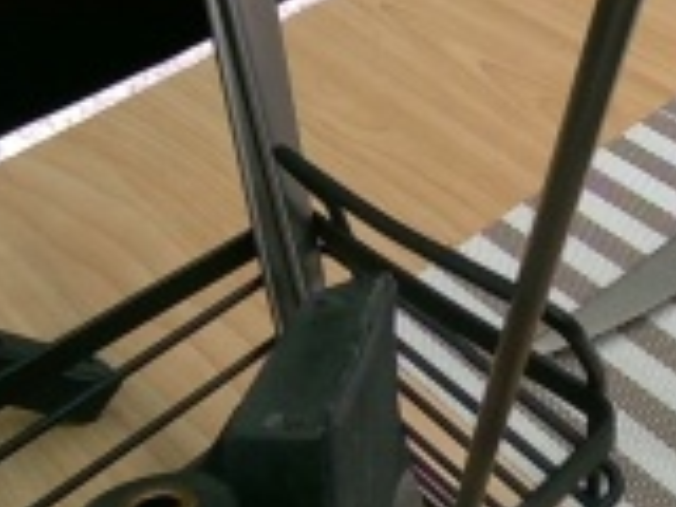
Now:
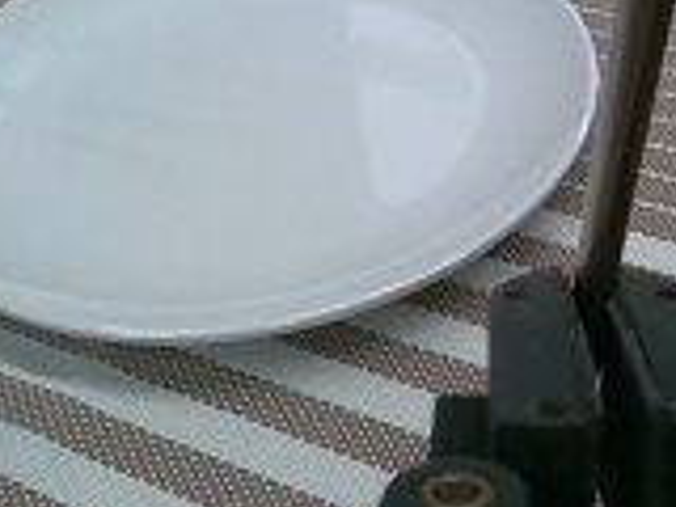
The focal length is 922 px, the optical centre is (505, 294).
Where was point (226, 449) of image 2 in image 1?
out of view
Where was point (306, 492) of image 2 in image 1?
out of view
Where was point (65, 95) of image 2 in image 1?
out of view
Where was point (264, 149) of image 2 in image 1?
out of view
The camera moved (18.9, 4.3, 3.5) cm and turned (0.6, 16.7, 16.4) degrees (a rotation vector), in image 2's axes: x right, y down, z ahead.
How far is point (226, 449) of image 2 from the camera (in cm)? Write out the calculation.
In image 1: out of view, so can't triangulate
Estimated depth ~ 20.2 cm
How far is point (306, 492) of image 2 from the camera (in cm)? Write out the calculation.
In image 1: out of view, so can't triangulate
Estimated depth ~ 19.4 cm
